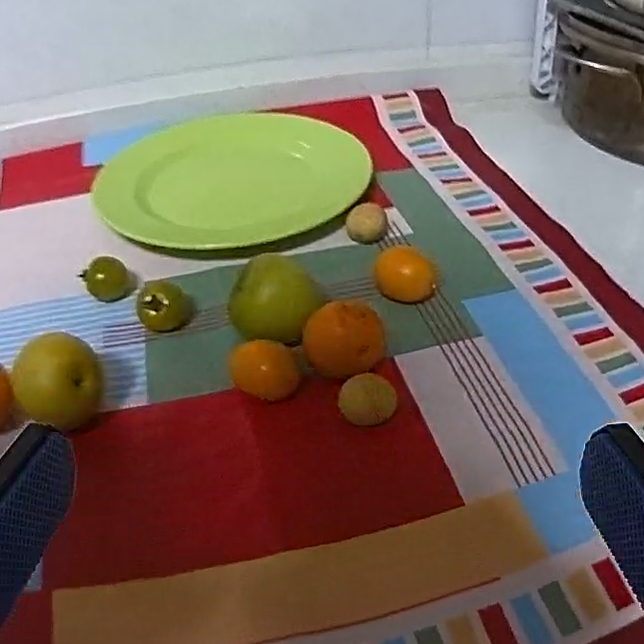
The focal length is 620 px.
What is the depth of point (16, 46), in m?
0.505
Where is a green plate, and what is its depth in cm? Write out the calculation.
Position in the image: (217, 181)
Opposite edges: (92, 198), (371, 165)
Size in the image = √((371 − 92)² + (198 − 165)²) = 281 px
Physical size ≈ 22.0 cm
Distance = focal length × physical size ÷ size in the image = 620 × 22.0 ÷ 281 = 48.5 cm
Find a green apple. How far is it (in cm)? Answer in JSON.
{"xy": [56, 374], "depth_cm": 26.6}
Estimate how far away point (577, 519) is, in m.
0.236
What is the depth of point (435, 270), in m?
0.361
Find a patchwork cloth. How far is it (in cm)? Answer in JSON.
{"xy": [278, 613], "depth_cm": 20.8}
